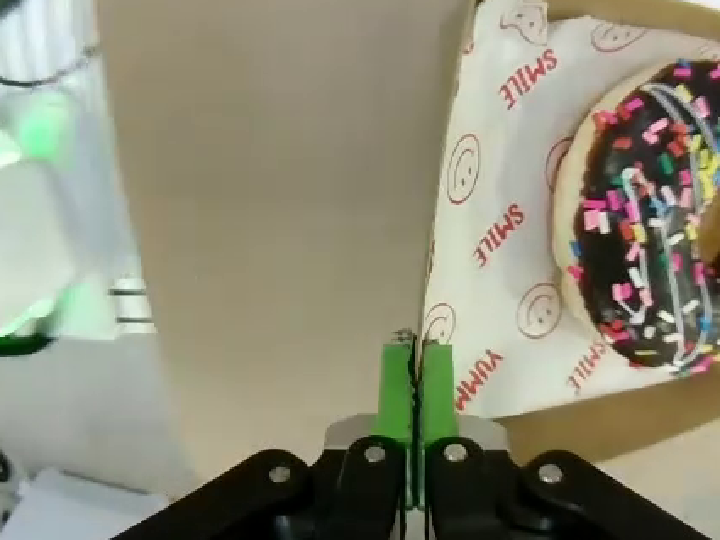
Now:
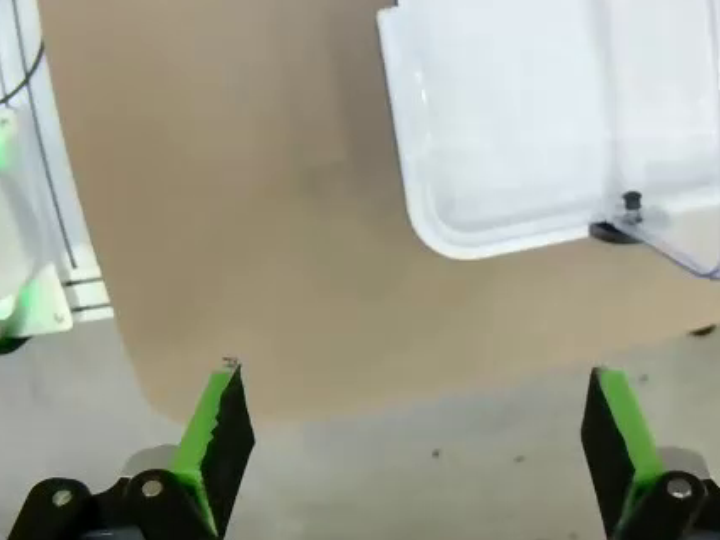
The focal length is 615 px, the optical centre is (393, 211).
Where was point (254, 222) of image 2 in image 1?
[341, 313]
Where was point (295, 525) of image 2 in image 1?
hidden
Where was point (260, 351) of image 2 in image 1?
[323, 440]
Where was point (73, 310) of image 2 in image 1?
[118, 321]
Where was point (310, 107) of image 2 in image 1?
[434, 194]
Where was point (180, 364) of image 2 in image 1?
[229, 437]
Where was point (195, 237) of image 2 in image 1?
[266, 317]
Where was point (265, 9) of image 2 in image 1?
[394, 60]
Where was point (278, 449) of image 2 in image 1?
hidden
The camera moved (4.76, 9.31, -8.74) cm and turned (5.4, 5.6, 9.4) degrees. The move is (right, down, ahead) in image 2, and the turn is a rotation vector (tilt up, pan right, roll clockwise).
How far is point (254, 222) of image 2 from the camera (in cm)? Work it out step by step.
Same point in image 1: (341, 313)
Lens distortion: small
With the camera's turn undone = (341, 313) rotated by (-5.4, -5.6, -9.4) degrees = (301, 388)
Disparity in y = 388 − 222 = 166 px
Pixels from centre = 388 − 211 = 177 px
Depth = (focal length × move down − pixels from centre × move ahead) / disparity = (615 × 9.31 − 177 × (-8.74)) / 166 = (5725.65 − (-1546.98)) / 166 = 7272.63 / 166 = 43.8 cm
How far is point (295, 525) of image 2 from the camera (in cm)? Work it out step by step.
Same point in image 1: hidden, so can't triangulate
Depth by eye ≈ 153.5 cm
